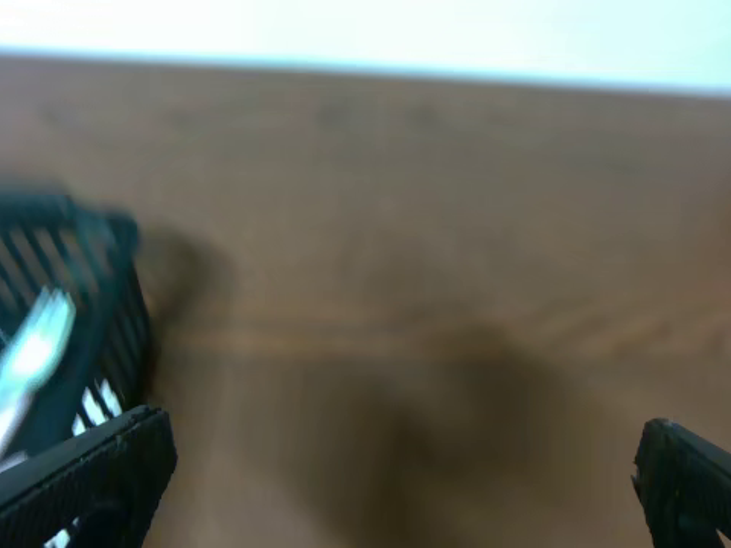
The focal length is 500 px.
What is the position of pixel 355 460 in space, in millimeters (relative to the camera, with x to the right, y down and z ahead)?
(-5, 100, 265)

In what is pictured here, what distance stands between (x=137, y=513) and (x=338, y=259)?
272 mm

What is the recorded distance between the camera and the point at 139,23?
19.01 inches

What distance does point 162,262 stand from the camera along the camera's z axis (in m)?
0.35

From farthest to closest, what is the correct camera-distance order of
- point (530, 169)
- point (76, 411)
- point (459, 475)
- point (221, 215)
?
point (530, 169), point (221, 215), point (459, 475), point (76, 411)

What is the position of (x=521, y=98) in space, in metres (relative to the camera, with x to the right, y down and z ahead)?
(0.165, -0.186, 0.509)

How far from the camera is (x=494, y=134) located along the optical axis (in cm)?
46.3

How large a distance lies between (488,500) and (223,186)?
29.7cm

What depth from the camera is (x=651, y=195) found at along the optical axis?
41.7 centimetres

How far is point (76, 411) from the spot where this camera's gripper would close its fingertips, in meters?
0.17

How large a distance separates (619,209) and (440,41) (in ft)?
0.81

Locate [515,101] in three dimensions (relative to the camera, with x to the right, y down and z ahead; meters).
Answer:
(0.157, -0.181, 0.504)

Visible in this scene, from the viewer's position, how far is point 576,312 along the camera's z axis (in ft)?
1.09

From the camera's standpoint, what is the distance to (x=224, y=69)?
0.51 metres

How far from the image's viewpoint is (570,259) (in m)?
0.36

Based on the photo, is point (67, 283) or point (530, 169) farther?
point (530, 169)

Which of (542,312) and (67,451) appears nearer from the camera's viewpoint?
(67,451)

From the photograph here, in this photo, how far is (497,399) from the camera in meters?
0.29

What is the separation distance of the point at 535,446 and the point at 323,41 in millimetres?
424

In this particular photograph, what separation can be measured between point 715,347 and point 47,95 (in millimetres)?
589

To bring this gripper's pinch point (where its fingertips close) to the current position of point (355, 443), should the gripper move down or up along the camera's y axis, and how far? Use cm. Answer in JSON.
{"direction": "down", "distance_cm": 5.8}

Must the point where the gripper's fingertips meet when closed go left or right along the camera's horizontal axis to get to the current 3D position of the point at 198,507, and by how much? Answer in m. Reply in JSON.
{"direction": "left", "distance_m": 0.088}

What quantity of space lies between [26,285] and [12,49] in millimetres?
354

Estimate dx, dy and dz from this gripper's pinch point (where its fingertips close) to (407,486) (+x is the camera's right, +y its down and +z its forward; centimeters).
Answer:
(1.5, 7.6, 16.2)

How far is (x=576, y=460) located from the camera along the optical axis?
266 mm

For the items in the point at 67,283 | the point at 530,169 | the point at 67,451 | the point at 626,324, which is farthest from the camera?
the point at 530,169

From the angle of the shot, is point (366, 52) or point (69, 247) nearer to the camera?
point (69, 247)
